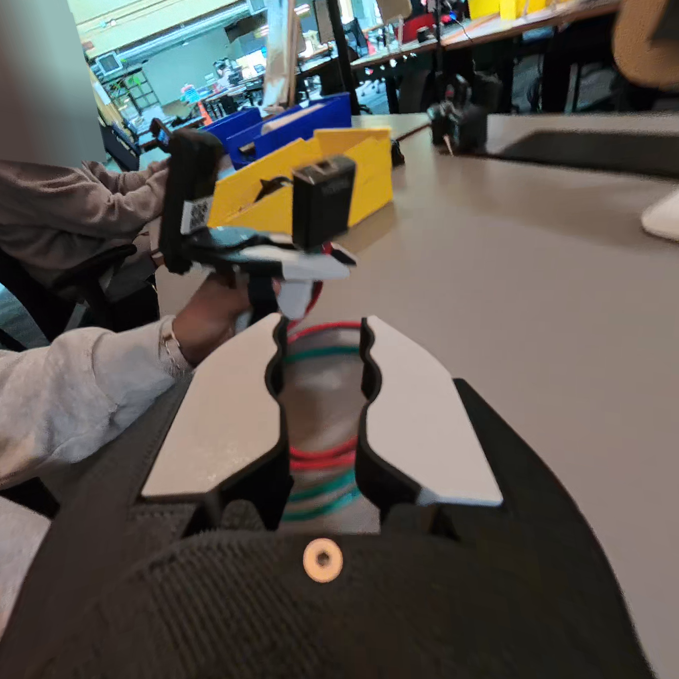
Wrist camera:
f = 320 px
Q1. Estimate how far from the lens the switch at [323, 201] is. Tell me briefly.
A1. Depth: 23.2cm.

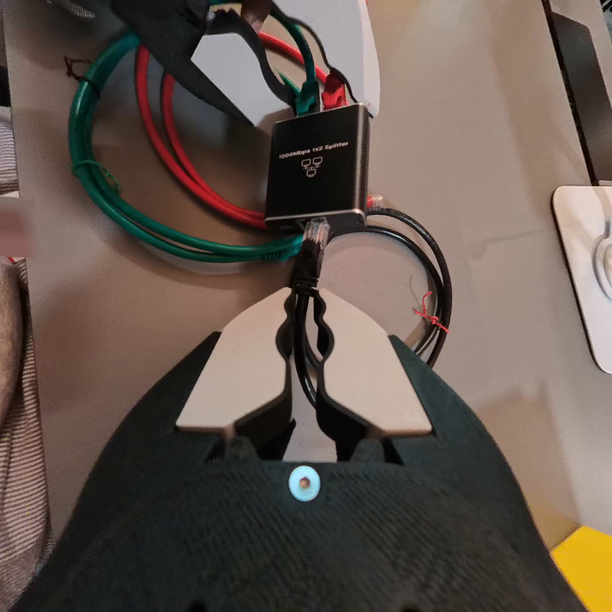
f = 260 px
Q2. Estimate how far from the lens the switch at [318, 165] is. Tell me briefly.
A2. Depth: 12.8cm.

